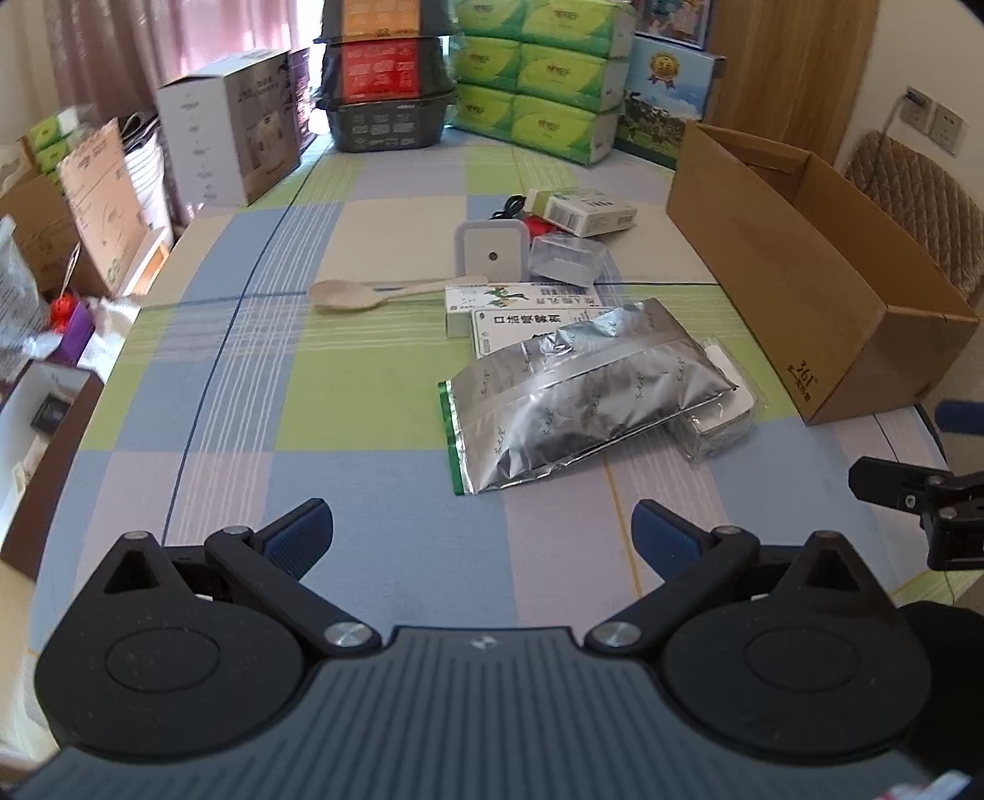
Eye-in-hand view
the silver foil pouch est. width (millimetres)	77
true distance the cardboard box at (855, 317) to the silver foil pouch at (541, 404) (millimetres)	240
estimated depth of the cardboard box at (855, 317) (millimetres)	244
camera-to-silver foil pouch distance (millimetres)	267
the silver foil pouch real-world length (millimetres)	173
